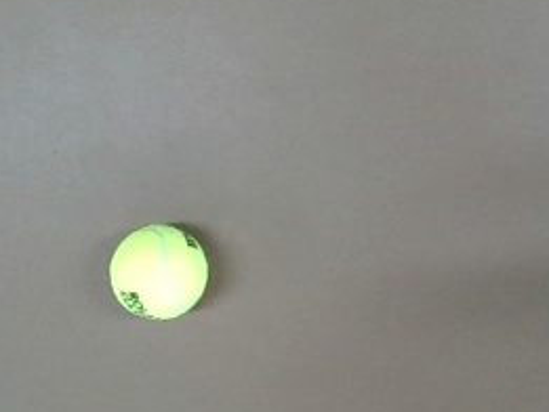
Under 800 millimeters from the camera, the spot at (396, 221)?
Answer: yes
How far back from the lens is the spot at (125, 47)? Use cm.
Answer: 61.0 centimeters
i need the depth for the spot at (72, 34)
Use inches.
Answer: 24.1 inches
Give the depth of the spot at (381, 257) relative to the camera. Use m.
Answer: 0.611 meters
